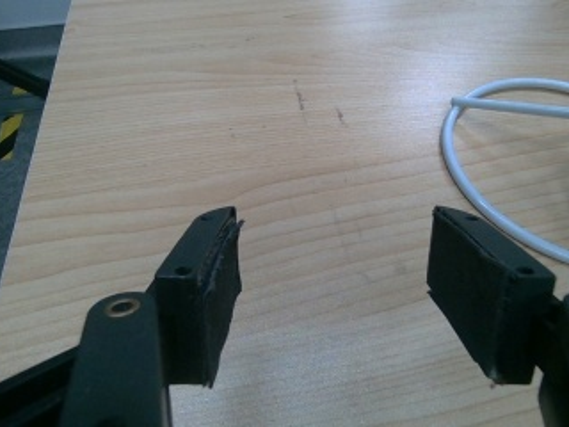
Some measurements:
Input: how far past the point at (308, 351) is the point at (482, 24), depth-wise
In inches, please. Digits only.
Output: 5.6
Input: More than 5.2 in between the camera and the point at (525, 271)? Return a boolean.
Output: False
Input: how far apart the point at (308, 351) and the point at (205, 294)
In inches, please. Digits only.
Output: 3.3
